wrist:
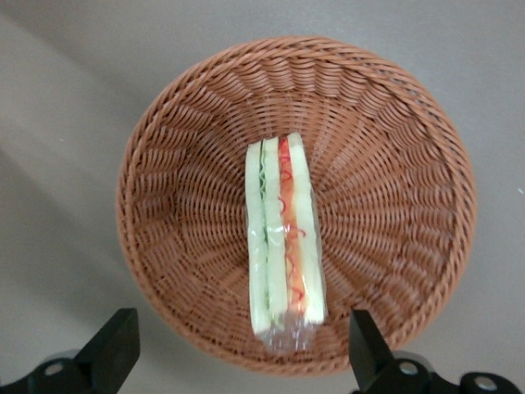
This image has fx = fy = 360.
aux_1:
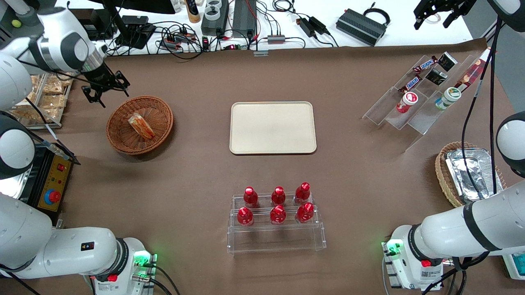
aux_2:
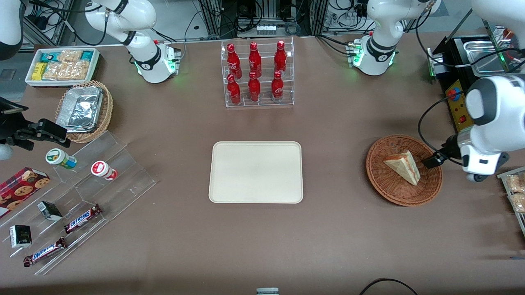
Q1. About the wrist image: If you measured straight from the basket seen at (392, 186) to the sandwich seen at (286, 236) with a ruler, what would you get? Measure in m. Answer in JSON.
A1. {"answer_m": 0.122}

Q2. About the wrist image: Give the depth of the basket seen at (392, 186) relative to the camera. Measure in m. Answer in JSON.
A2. {"answer_m": 0.317}

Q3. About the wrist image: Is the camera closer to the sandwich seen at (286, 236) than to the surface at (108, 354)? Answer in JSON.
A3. {"answer": false}

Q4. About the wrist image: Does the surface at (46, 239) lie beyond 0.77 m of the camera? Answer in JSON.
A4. {"answer": false}

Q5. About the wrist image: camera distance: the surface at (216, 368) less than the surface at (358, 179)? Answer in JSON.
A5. {"answer": false}

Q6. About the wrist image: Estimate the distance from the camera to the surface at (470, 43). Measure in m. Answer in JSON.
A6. {"answer_m": 0.291}

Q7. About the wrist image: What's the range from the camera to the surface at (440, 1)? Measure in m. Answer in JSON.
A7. {"answer_m": 0.285}

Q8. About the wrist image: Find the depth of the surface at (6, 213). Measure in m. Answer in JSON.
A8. {"answer_m": 0.380}

